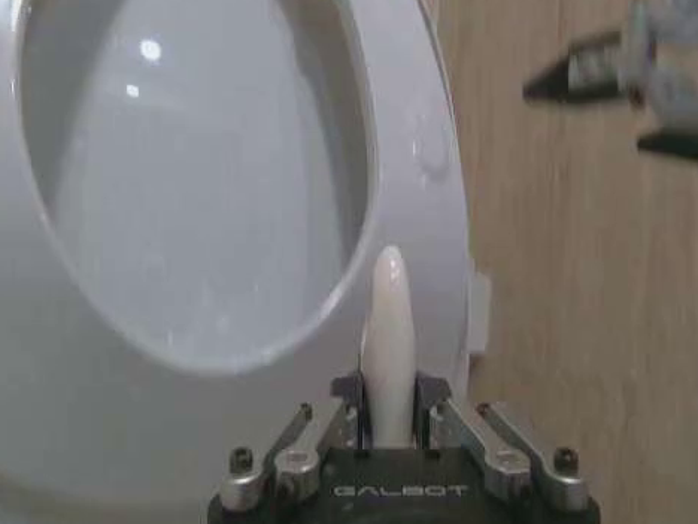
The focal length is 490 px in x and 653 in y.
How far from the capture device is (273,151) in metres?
0.379

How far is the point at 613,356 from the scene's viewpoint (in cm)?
57.7

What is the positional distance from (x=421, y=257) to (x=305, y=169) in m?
0.114

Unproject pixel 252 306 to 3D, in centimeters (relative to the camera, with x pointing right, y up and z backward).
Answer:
(-6.9, -2.4, -34.8)

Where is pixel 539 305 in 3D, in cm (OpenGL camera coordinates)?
(26.6, -4.6, -67.3)

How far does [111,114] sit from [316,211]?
151 millimetres

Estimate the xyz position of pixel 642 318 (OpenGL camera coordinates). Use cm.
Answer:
(34.1, -5.0, -55.1)

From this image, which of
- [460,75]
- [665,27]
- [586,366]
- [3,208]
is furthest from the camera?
[460,75]

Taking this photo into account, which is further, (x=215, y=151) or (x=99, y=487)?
(x=215, y=151)

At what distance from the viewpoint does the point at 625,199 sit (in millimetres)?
579

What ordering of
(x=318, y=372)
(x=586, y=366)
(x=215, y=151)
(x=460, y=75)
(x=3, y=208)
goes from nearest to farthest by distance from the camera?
(x=3, y=208), (x=318, y=372), (x=215, y=151), (x=586, y=366), (x=460, y=75)

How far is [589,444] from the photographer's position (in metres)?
0.595

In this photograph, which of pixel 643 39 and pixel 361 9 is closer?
pixel 643 39

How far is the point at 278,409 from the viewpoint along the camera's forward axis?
295 mm

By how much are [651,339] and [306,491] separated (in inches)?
21.77

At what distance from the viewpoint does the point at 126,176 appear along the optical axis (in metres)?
0.319

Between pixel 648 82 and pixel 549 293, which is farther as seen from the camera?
pixel 549 293

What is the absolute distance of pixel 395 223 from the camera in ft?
1.076

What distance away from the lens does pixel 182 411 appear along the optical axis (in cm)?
26.6

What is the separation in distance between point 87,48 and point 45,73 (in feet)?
0.110

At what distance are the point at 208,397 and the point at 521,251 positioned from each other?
21.59 inches

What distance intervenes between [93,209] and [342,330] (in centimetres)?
16.4

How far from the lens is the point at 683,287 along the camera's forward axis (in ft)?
1.689
